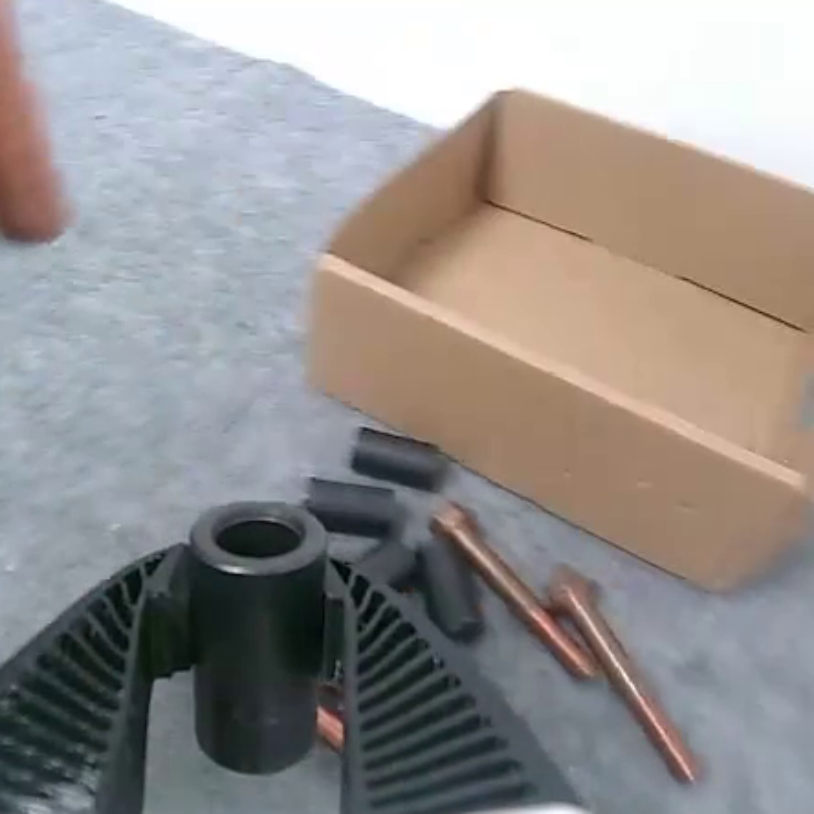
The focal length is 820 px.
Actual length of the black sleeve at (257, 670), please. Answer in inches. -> I'd say 1.7 inches.
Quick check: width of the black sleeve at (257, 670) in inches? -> Just about 0.8 inches.
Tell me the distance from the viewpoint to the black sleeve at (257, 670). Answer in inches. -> It's 4.8 inches away.
